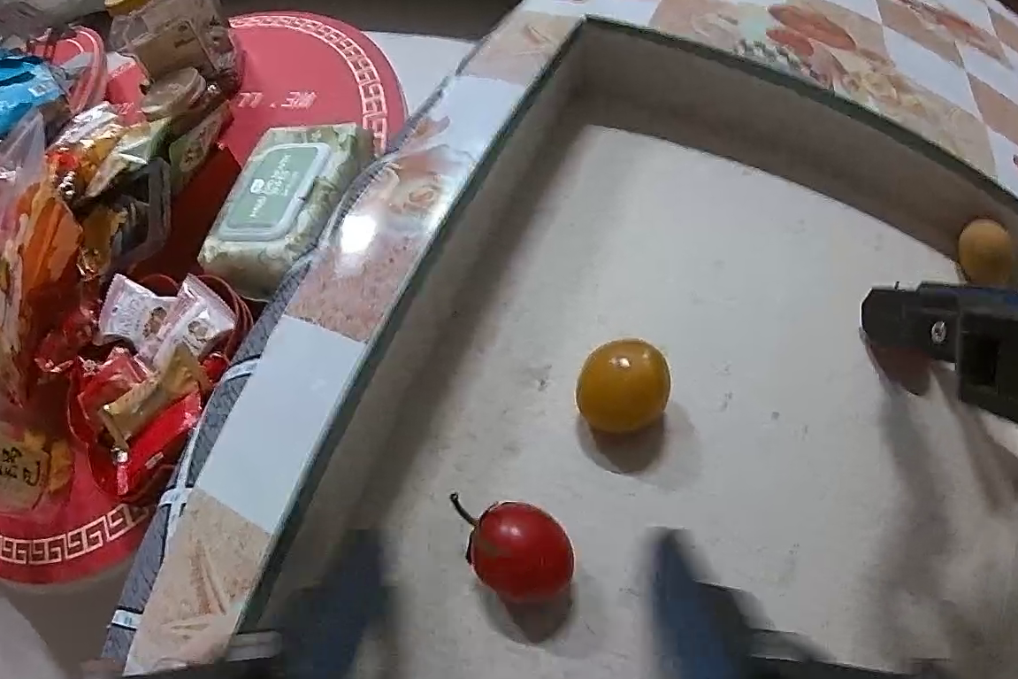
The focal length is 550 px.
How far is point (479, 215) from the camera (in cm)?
14.9
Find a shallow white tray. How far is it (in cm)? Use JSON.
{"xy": [689, 86], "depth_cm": 17.4}
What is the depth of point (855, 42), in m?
0.22
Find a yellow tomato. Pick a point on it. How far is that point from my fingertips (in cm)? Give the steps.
Where the fingertips would meet: pixel (515, 540), depth ~ 13.1 cm
Yellow tomato: pixel (623, 384), depth ~ 12.7 cm
Forward = object depth - fingertip depth = 12.7 - 13.1 = -0.4 cm
Right of the fingertips ~ 2.5 cm
Down from the fingertips ~ -3.8 cm
Straight-line distance = sqrt(forward**2 + right**2 + down**2) = sqrt((-0.4)**2 + 2.5**2 + (-3.8)**2) = 4.6 cm
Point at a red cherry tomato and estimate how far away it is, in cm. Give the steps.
Location: (521, 552)
Opposite edges: (466, 548), (574, 560)
Apparent size = sqrt((574 - 466)**2 + (560 - 548)**2) = 109 px
True size ~ 2.4 cm
Distance from the camera = focal length * true size / apparent size = 550 * 2.4 / 109 = 12.1 cm
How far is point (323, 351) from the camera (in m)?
0.16
